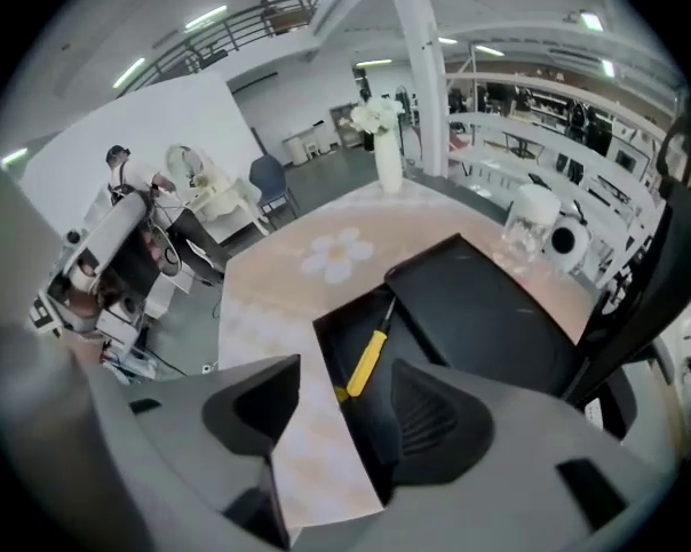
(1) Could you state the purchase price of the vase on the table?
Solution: The photo cannot show that.
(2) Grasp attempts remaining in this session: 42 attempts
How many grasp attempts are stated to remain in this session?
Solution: 42 attempts
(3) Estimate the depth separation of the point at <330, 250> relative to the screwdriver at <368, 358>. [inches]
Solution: About 8.0 inches.
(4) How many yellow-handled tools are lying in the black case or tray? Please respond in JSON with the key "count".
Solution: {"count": 1}
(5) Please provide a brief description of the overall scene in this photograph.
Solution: The photograph is a wide-angle view from above a gripper, looking over a table in a large, bright indoor workspace. A tool and a black case or tray rest on the table, along with a vase of flowers. A person stands to the left, and shelving and other furniture occupy the background.
